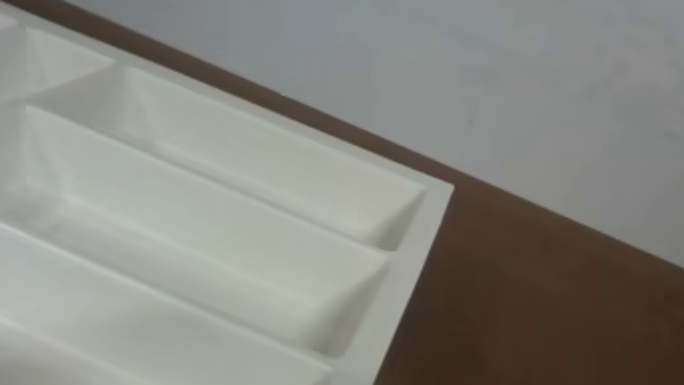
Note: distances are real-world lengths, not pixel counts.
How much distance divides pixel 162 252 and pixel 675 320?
0.390m

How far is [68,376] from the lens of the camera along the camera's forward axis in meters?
0.304

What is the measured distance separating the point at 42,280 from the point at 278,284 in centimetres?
13.0

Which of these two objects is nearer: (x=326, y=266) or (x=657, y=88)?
(x=326, y=266)

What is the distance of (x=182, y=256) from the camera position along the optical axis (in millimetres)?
400

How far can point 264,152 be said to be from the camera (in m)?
0.483

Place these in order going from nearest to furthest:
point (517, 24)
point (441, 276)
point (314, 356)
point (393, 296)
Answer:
point (314, 356)
point (393, 296)
point (441, 276)
point (517, 24)

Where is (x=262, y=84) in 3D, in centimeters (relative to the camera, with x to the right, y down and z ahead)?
(-7.9, -10.9, 66.5)

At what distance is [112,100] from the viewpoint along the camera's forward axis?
0.489 metres

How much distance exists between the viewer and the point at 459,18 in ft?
1.894

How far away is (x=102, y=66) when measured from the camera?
497 millimetres

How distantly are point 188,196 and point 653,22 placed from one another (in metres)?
0.401

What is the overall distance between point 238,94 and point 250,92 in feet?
0.048

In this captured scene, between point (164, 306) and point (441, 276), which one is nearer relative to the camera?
point (164, 306)

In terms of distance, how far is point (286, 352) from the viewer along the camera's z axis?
0.938 ft

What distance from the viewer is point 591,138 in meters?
0.570

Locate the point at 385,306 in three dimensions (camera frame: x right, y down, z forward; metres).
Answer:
(0.023, 0.059, 0.334)

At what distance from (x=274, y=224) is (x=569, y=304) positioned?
23.6cm

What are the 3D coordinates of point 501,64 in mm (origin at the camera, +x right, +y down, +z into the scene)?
(145, -116, 577)

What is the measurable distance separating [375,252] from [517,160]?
27.9 centimetres

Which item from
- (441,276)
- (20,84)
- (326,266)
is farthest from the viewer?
(20,84)

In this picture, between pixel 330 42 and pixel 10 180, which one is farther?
pixel 330 42

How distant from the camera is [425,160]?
623mm
